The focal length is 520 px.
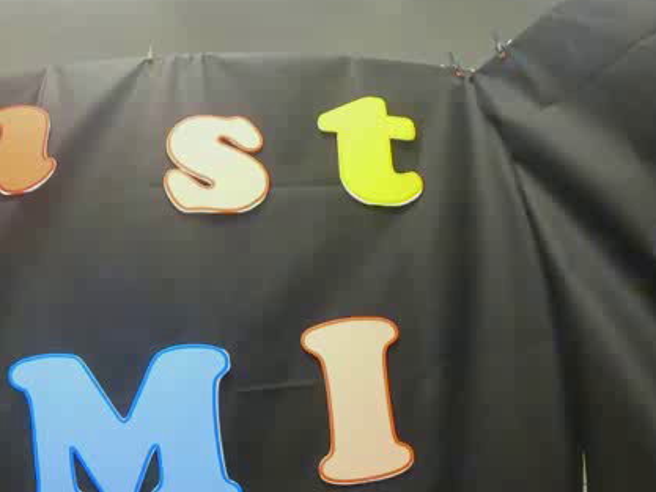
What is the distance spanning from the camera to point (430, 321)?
0.859m

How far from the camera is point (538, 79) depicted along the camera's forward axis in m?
0.943

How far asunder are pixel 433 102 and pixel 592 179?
1.437ft

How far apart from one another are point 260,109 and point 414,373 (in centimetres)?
63.3

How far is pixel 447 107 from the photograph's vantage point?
3.576 ft

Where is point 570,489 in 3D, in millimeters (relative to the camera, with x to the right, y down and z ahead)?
(439, 438, 703)

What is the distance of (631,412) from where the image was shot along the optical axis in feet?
2.064

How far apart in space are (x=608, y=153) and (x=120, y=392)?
915mm

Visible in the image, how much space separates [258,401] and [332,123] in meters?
0.619

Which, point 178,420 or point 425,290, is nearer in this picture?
point 178,420

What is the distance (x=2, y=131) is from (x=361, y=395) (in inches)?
33.52

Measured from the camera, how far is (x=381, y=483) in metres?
0.728

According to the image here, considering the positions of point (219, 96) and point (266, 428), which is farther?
point (219, 96)

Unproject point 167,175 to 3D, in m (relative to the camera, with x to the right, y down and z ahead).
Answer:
(-0.273, -0.149, 0.847)

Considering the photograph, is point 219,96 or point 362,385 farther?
point 219,96

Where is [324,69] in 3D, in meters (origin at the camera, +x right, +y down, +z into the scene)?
(0.006, -0.448, 1.063)

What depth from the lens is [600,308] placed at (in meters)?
0.738

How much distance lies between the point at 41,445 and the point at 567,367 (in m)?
0.880

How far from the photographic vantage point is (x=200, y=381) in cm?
72.1

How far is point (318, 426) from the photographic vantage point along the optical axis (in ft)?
2.429

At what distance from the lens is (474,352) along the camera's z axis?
839 millimetres
